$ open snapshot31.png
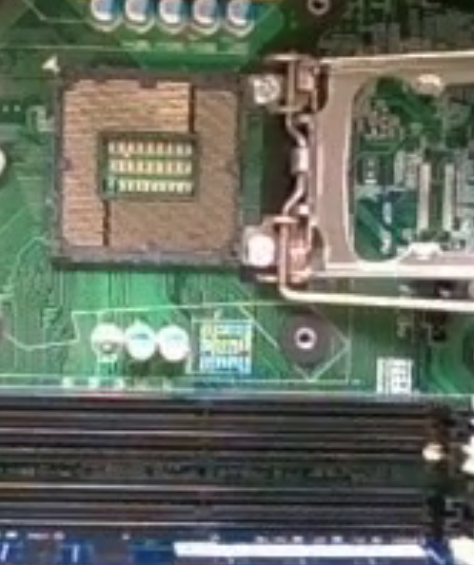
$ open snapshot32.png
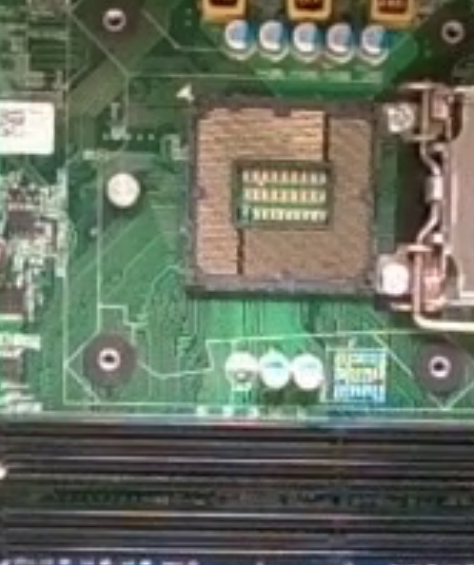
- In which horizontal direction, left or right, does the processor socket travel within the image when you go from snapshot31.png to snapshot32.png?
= right
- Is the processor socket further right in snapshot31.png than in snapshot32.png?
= no
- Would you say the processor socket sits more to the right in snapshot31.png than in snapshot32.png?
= no
